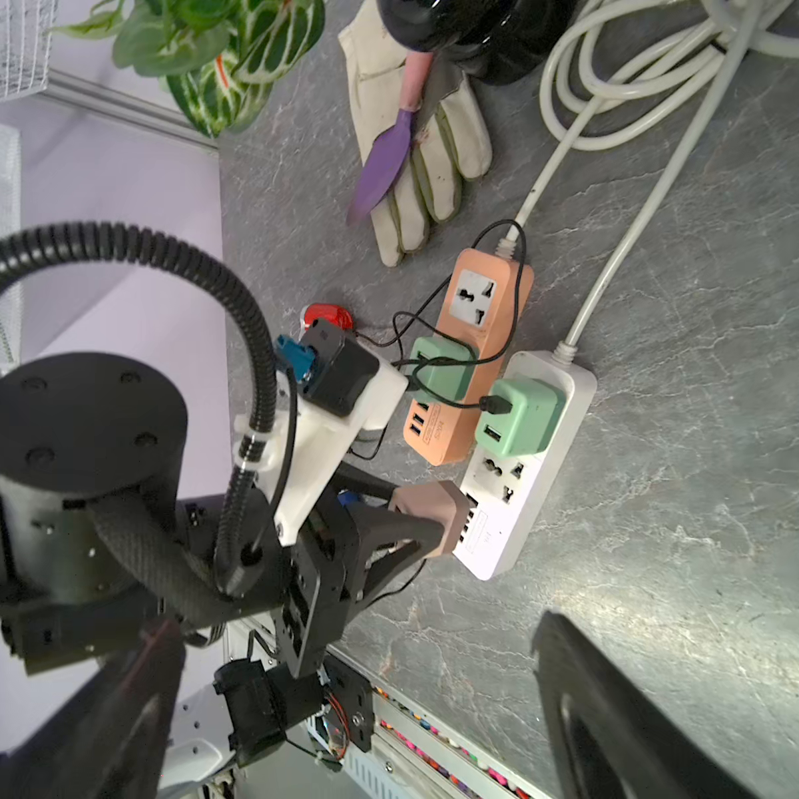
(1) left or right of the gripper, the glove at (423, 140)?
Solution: Right
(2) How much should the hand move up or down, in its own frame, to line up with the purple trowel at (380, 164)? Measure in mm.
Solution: Up by 75 mm
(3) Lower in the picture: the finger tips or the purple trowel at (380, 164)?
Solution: The finger tips
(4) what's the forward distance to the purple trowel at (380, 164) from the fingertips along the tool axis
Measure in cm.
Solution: 41.3 cm
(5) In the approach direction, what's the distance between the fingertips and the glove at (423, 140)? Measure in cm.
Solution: 38.6 cm
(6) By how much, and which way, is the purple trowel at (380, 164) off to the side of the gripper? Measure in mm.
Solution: Right by 22 mm
